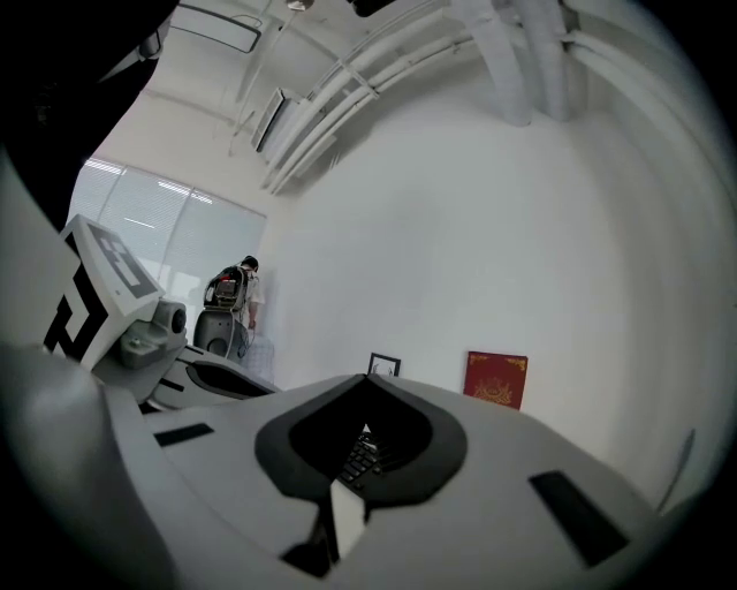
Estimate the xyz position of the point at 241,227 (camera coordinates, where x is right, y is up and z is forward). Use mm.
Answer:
(-1705, 859, 1938)

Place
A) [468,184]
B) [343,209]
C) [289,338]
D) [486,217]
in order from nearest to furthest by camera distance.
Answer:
[486,217] → [468,184] → [343,209] → [289,338]

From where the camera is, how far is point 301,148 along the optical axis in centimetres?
142.9

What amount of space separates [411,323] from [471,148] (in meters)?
0.874

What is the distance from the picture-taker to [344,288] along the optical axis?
102.4 centimetres

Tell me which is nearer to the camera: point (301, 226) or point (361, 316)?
point (361, 316)

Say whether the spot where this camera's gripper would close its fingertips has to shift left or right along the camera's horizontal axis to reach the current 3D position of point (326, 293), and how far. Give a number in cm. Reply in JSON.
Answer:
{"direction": "left", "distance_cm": 28.1}

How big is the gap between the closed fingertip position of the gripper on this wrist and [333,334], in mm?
945

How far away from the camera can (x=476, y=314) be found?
20.74 inches

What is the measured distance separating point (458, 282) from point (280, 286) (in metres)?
1.844

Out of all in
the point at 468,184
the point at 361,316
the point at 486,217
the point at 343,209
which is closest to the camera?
the point at 486,217

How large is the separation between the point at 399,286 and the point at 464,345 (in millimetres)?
363

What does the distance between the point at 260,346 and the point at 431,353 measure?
166.4 cm

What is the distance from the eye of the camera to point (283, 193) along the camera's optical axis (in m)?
2.291

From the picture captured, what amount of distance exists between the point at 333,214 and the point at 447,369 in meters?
1.314

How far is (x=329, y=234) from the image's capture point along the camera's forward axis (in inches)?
50.83

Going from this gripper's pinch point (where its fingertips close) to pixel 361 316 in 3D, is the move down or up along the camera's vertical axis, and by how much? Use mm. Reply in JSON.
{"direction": "down", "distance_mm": 71}

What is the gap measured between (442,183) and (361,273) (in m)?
0.615

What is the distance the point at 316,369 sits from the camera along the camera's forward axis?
3.491 ft

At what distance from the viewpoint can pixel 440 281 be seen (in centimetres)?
63.9

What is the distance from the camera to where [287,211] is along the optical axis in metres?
2.358

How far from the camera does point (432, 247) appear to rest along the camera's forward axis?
688 mm

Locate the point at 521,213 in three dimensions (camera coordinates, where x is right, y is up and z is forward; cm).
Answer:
(52.7, 27.3, 46.3)

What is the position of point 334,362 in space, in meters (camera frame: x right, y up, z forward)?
(-0.201, -0.404, 0.952)

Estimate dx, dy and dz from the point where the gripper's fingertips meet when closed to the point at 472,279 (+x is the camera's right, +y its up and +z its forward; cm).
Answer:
(36.7, 9.7, 44.9)

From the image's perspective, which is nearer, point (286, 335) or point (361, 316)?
point (361, 316)
